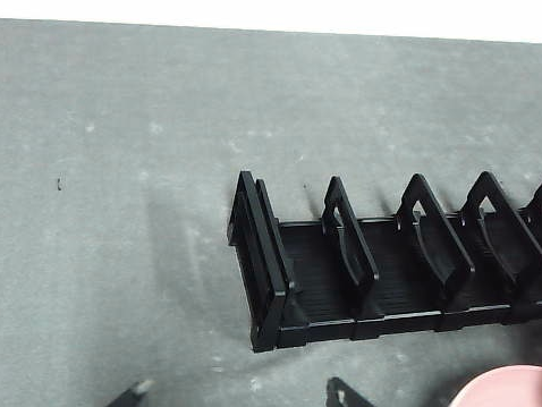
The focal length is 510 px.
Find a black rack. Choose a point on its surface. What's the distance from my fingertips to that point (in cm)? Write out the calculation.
Where the fingertips would meet: at (242, 396), depth ≈ 12.3 cm
Black rack: at (420, 269), depth ≈ 46.2 cm
Forward = object depth − fingertip depth = 46.2 − 12.3 = 33.9 cm
Right of the fingertips ≈ 16.1 cm
Down from the fingertips ≈ -3.3 cm
Straight-line distance = √(forward² + right² + down²) = √(33.9² + 16.1² + (-3.3)²) = 37.7 cm
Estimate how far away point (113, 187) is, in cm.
48.2
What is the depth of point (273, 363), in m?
0.396
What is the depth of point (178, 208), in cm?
47.9
